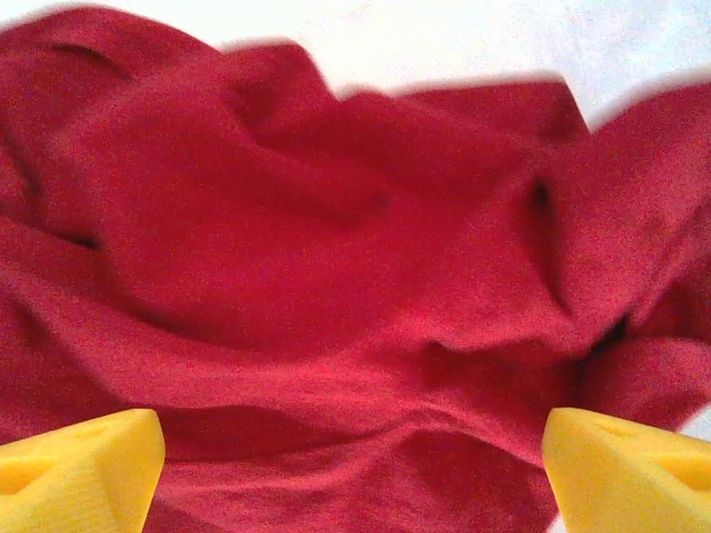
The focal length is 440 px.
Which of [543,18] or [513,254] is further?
[543,18]

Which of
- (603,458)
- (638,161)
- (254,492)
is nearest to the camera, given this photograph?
(603,458)

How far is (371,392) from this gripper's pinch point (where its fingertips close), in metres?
0.06

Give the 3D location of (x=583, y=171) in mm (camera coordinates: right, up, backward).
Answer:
(80, 33, -148)

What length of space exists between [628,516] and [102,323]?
158mm

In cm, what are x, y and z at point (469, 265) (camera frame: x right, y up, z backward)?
(4.0, 0.1, -14.7)

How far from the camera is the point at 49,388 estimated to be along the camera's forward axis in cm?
17.4

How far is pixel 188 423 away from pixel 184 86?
0.13 meters

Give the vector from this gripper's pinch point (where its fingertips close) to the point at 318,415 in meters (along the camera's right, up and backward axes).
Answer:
(-0.012, -0.019, -0.068)

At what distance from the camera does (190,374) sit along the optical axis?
15.3 centimetres

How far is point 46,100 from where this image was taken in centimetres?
21.5

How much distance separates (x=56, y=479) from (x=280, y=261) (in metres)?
0.11

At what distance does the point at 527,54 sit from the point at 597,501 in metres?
0.28

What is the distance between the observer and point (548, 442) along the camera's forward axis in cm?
9.2

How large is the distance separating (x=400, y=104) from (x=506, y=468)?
15.9 cm

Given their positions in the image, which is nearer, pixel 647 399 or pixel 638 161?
pixel 638 161

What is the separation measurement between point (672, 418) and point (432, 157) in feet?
0.47

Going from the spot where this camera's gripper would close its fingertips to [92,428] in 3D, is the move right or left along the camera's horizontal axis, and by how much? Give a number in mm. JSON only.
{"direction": "left", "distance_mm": 49}

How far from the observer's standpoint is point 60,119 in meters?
0.21

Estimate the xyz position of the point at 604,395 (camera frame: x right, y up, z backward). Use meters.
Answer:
(0.108, -0.054, -0.182)

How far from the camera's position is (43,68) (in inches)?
8.57

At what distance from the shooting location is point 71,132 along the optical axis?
171mm

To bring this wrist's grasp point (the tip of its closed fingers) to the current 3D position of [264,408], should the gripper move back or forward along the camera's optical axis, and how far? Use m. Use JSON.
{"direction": "forward", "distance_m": 0.069}

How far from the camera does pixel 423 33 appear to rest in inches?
11.11

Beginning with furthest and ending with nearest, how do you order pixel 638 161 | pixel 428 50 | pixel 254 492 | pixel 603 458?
pixel 428 50 > pixel 254 492 > pixel 638 161 > pixel 603 458

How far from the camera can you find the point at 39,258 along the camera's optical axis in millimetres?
173

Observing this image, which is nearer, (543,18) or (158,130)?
(158,130)
